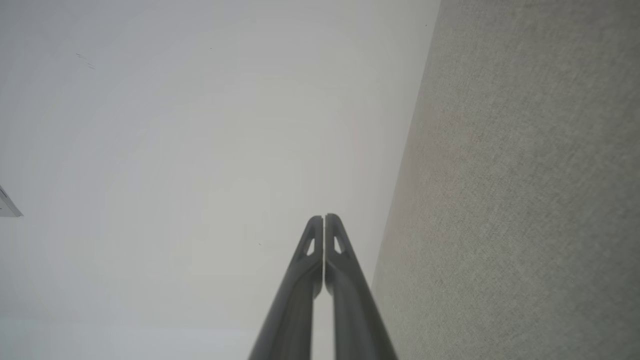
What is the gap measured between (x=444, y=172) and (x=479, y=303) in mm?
123

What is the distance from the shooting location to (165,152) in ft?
1.70

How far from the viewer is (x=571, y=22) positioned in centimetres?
12.5

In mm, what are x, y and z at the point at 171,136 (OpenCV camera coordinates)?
(-304, -88, 503)

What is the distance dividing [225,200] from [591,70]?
1.892ft

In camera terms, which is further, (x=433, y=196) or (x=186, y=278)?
(x=186, y=278)

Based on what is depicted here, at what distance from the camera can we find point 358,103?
494mm

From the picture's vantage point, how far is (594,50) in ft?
0.37

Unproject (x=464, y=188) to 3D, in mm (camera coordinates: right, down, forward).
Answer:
(129, 8, 220)

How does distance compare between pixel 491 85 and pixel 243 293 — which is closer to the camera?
pixel 491 85

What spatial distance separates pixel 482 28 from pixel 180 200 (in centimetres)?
60.0

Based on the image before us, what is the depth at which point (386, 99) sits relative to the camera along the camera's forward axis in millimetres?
491

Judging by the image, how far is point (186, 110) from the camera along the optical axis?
487mm

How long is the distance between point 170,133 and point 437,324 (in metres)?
0.55

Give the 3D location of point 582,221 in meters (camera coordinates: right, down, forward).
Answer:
(0.134, 0.021, 0.122)

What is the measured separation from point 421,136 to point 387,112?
19.3 centimetres

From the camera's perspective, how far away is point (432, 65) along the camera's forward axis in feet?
0.99

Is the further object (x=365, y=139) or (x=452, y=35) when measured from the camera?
(x=365, y=139)

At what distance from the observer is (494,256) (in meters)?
0.18

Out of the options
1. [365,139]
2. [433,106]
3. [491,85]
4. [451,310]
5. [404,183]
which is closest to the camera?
[491,85]

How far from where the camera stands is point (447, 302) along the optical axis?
0.804ft

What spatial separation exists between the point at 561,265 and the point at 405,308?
260 mm

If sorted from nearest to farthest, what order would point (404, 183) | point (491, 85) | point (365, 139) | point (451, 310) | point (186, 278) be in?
point (491, 85), point (451, 310), point (404, 183), point (365, 139), point (186, 278)
